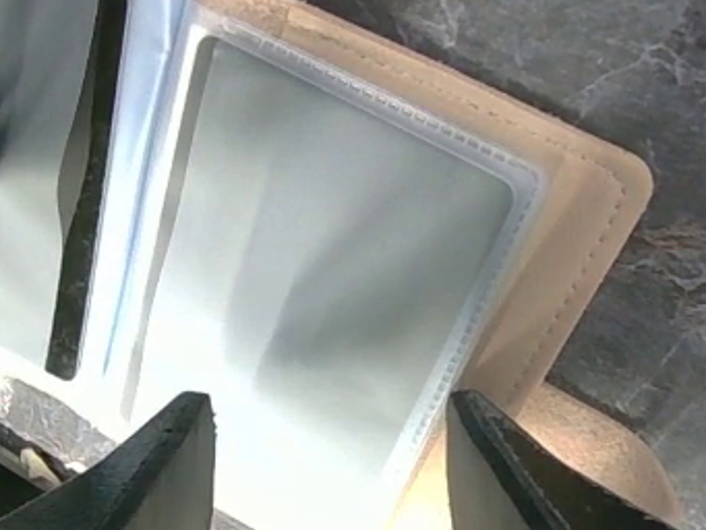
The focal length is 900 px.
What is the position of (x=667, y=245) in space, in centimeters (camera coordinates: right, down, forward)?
(4.6, -0.3, 13.1)

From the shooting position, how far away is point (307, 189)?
0.144 m

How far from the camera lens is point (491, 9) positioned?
0.128 metres

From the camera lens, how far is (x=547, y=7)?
0.125 metres

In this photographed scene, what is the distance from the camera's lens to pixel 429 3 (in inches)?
5.15

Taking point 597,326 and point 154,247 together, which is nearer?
point 597,326

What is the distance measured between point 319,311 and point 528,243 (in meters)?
0.039

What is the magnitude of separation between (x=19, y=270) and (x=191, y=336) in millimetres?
40

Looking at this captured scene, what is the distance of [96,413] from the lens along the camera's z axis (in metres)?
0.190

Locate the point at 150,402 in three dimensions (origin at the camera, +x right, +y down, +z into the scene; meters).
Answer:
(-0.041, 0.028, 0.180)

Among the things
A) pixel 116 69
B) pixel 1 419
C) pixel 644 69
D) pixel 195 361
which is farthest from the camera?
pixel 1 419

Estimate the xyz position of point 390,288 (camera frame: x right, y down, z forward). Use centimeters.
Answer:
(0.6, 0.4, 14.8)

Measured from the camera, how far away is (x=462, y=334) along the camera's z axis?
0.147 m

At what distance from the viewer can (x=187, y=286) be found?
16.3 centimetres

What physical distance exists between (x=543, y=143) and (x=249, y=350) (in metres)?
0.067

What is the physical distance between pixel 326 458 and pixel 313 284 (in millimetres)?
38

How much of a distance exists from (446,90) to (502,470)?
0.189 feet

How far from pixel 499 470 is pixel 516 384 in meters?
0.046

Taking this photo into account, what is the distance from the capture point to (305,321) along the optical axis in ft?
0.514

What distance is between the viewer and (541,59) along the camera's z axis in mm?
128

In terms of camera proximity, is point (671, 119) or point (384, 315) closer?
point (671, 119)

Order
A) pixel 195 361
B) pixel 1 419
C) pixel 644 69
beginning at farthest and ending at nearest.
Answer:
pixel 1 419 → pixel 195 361 → pixel 644 69

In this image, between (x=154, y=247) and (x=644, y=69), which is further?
(x=154, y=247)
